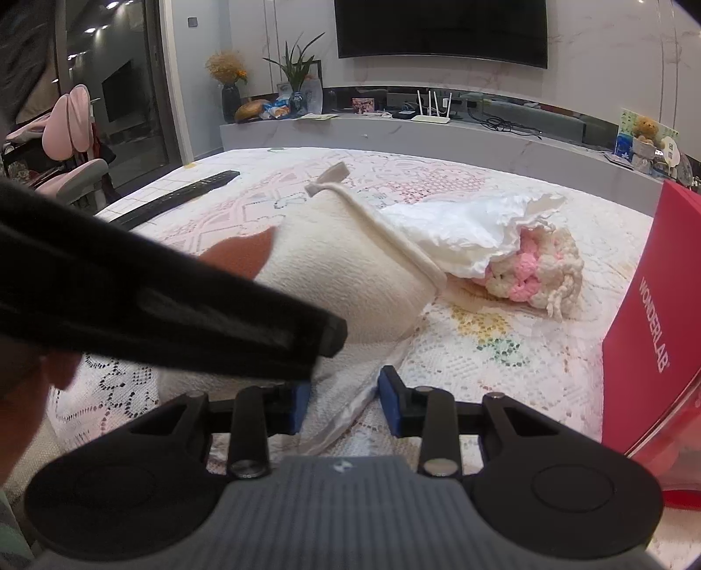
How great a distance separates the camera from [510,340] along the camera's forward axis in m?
0.18

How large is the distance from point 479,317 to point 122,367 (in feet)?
0.76

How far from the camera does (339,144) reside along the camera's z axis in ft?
5.80

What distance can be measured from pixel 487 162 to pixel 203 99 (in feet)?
6.99

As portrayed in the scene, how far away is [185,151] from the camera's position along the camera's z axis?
2.16 meters

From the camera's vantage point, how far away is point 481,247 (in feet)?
0.62

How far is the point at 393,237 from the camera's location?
17.9cm

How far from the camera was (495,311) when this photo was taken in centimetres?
20.2

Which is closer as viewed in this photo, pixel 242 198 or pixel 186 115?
pixel 242 198

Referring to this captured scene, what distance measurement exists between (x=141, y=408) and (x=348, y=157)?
1.566 ft

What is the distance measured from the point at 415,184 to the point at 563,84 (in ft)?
4.95

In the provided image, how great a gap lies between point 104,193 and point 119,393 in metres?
1.87

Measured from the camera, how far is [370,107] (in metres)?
1.76

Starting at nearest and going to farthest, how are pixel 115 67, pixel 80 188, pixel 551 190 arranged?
pixel 551 190 → pixel 80 188 → pixel 115 67

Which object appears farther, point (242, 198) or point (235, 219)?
point (242, 198)

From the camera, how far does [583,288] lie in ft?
0.69

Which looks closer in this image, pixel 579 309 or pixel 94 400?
pixel 94 400

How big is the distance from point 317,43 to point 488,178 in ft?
6.24

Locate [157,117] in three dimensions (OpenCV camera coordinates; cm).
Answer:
(-146.0, -137.4, 193.7)

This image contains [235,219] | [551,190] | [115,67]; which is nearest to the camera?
[235,219]

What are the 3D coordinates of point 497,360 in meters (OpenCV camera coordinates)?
(0.084, 0.036, 0.169)

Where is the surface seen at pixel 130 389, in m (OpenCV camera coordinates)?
(-0.127, 0.054, 0.157)

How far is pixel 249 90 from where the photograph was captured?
82.04 inches
